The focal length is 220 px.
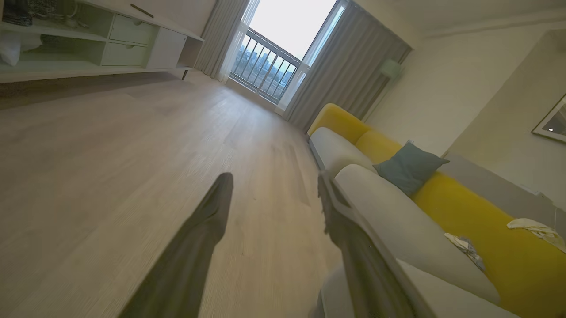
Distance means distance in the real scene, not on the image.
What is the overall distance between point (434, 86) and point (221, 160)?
282.2cm

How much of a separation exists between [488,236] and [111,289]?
1751 millimetres

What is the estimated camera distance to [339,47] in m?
3.443

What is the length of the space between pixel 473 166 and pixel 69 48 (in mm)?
2798

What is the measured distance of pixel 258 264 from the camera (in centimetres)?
83.2

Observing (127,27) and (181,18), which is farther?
(181,18)

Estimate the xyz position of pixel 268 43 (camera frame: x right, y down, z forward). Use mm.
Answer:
(-202, -1727, 3396)

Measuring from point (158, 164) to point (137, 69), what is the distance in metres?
0.802

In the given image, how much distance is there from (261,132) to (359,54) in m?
2.366

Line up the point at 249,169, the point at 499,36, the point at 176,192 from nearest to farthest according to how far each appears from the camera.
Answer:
the point at 176,192
the point at 249,169
the point at 499,36

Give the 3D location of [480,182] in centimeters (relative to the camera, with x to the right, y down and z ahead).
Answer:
(154.3, 22.5, 161.5)

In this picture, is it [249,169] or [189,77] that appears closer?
[249,169]

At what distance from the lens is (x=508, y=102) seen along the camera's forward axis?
1956mm

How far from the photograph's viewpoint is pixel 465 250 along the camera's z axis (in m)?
1.133

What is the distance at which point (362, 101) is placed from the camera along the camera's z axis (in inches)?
149.81

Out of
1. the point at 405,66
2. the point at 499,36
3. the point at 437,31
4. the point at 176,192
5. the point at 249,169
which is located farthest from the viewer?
the point at 405,66

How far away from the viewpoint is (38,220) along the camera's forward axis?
55.5 cm

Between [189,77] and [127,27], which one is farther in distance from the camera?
[189,77]

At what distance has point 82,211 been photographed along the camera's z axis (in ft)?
2.112

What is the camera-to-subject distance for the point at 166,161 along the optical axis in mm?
1064

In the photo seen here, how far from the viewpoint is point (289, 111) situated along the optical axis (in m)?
3.702

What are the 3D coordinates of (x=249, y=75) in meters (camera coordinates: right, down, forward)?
(-0.522, -1.277, 3.554)

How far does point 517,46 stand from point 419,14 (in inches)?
57.97
